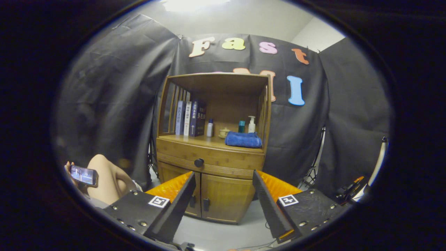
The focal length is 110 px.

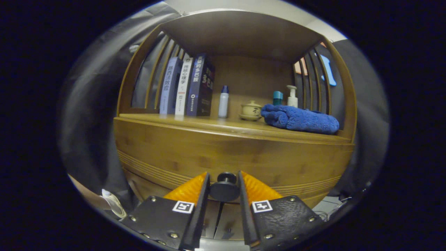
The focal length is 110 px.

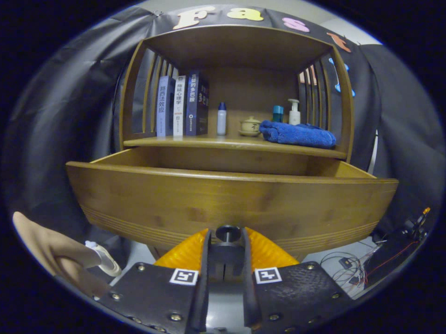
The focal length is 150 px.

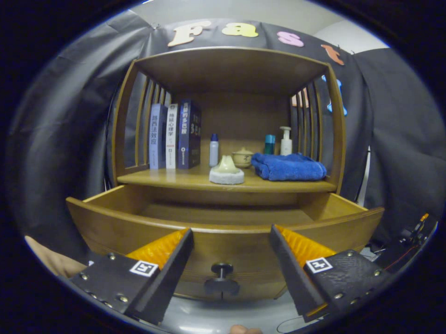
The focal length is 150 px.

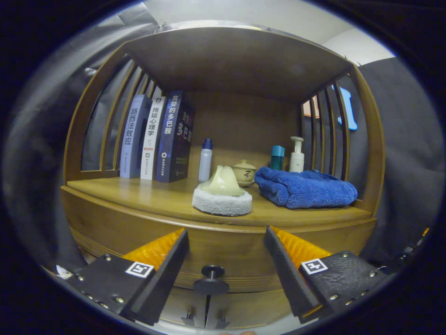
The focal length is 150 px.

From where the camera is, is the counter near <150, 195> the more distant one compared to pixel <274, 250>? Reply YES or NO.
YES
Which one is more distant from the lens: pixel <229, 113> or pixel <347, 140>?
It would be pixel <229, 113>.
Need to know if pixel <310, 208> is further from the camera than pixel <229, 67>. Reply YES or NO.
NO
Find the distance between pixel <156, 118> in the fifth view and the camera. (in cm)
Approximately 34.9 centimetres.
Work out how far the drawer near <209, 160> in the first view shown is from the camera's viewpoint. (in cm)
About 49.2 centimetres from the camera.
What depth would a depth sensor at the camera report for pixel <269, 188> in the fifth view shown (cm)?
26.1 centimetres, roughly.
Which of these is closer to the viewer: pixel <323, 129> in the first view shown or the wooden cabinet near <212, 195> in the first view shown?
The wooden cabinet near <212, 195> in the first view shown.
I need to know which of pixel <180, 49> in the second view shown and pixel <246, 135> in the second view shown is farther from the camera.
Pixel <180, 49> in the second view shown is the more distant one.
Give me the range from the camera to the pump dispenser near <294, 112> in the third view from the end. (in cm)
Maybe 49.9 centimetres.
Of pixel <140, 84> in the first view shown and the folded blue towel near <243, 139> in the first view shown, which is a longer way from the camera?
That's pixel <140, 84> in the first view shown.
